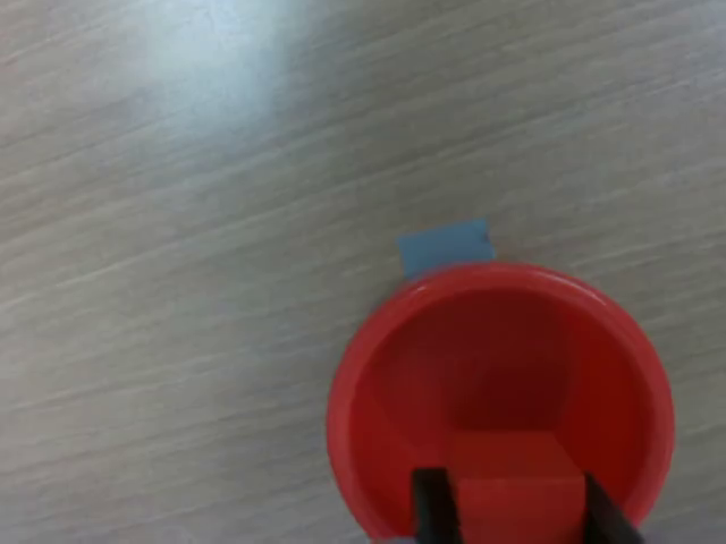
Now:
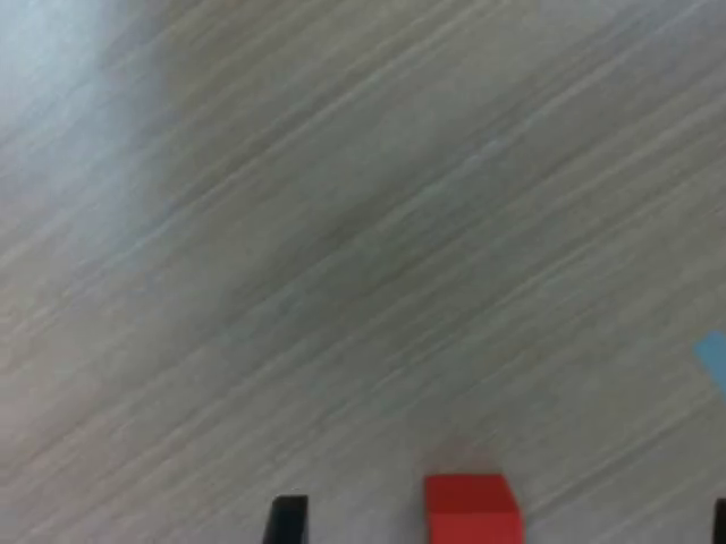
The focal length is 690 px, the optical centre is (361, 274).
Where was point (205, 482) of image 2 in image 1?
[681, 49]
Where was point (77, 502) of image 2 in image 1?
[562, 31]
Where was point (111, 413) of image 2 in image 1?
out of view
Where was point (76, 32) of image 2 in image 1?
out of view
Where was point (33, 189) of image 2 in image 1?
out of view
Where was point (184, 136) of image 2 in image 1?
out of view
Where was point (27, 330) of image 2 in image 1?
out of view
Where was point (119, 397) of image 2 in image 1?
out of view
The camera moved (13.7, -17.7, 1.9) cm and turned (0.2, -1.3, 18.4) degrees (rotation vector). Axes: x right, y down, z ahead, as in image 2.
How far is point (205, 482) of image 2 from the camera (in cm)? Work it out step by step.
Same point in image 1: (681, 49)
Lens distortion: small
With the camera's turn undone = (681, 49) rotated by (-0.2, 1.3, -18.4) degrees = (611, -43)
Shift in y = -43 - 482 = -525 px
Pixels from centre = -43 - 274 = -317 px
Depth = (focal length · move down - pixels from centre · move ahead) / shift = (690 · (-17.7) - (-317) · 1.9) / (-525) = (-12213 - (-602.3)) / (-525) = -11610.7 / (-525) = 22.1 cm
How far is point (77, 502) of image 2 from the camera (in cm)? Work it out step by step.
Same point in image 1: (562, 31)
Lens distortion: small
With the camera's turn undone = (562, 31) rotated by (-0.2, 1.3, -18.4) degrees = (491, -21)
Shift in y = -21 - 502 = -523 px
Pixels from centre = -21 - 274 = -295 px
Depth = (focal length · move down - pixels from centre · move ahead) / shift = (690 · (-17.7) - (-295) · 1.9) / (-523) = (-12213 - (-560.5)) / (-523) = -11652.5 / (-523) = 22.3 cm
